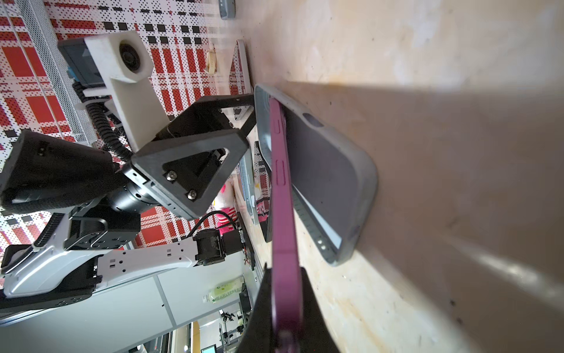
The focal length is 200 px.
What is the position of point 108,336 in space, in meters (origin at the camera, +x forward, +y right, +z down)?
(0.911, -0.822, 0.711)

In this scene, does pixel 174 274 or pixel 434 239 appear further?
pixel 174 274

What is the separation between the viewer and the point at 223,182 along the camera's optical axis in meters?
0.163

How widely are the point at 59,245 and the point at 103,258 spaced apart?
183mm

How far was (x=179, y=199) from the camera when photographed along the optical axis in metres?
0.159

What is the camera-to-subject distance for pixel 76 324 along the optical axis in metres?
0.843

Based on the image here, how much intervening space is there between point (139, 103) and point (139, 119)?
1.3 centimetres

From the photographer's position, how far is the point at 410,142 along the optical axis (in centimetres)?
6.7

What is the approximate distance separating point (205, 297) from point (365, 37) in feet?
4.076

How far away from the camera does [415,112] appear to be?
6.4cm

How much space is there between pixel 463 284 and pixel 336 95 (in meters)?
0.083

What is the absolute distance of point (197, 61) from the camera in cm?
69.7

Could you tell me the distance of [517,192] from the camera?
4.6 centimetres

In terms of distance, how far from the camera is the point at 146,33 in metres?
0.623

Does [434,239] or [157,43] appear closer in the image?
[434,239]

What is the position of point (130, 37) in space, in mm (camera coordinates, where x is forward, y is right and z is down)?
(156, -123, -100)

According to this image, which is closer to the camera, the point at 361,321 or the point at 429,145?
the point at 429,145

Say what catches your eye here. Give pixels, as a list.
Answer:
- grey-blue phone case (329,183)
